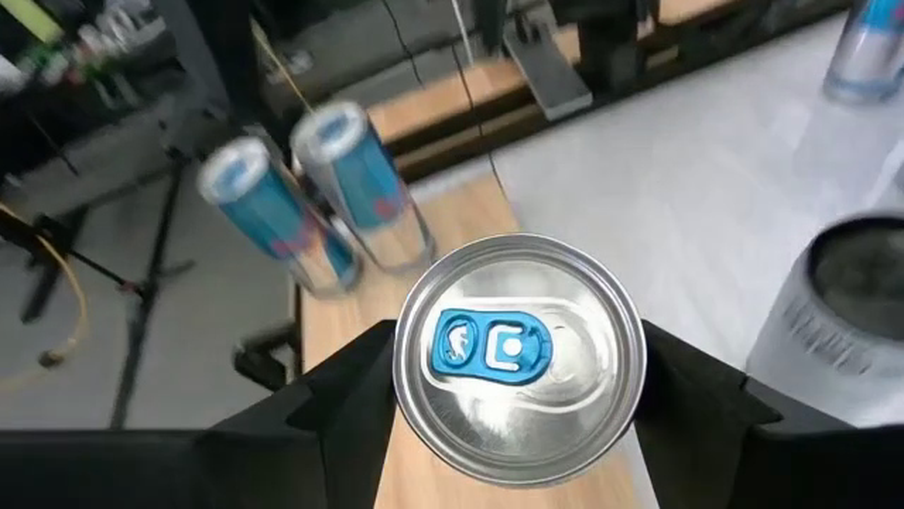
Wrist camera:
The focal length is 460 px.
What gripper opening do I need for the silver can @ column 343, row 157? Probably around 4.6 cm.
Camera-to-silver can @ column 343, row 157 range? 27.2 cm from the camera.
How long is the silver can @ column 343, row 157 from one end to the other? close to 12.9 cm
